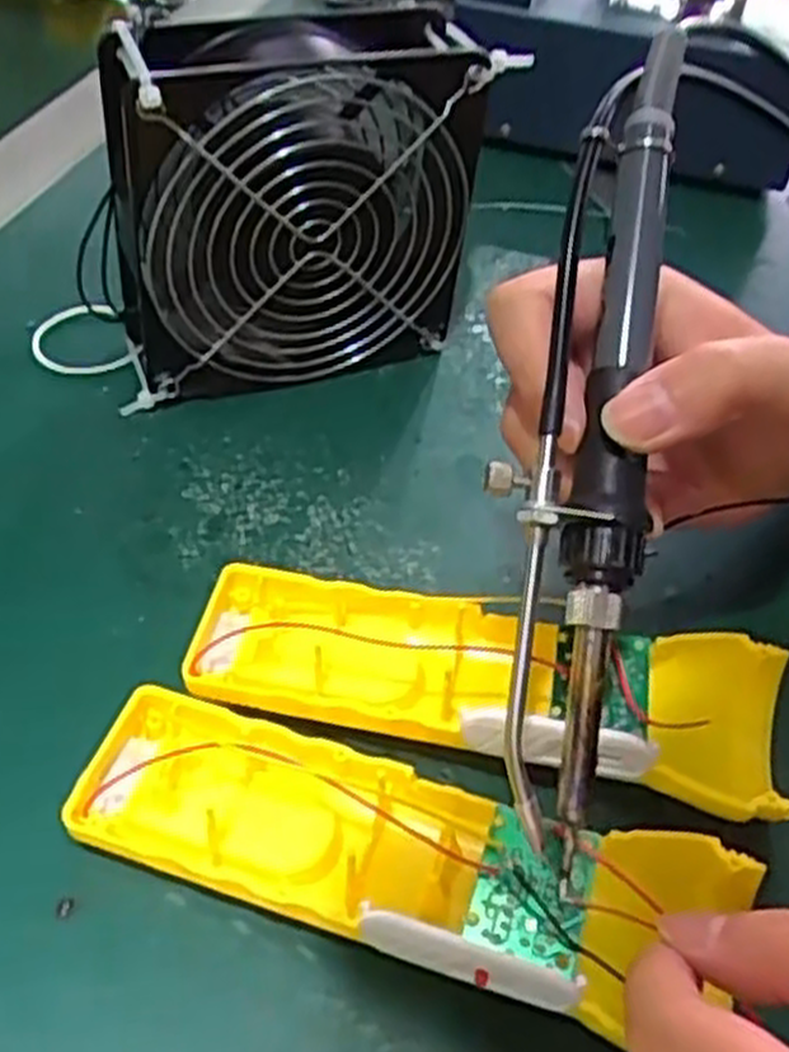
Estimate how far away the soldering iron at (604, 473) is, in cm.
24.7
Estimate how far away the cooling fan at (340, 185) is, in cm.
35.3
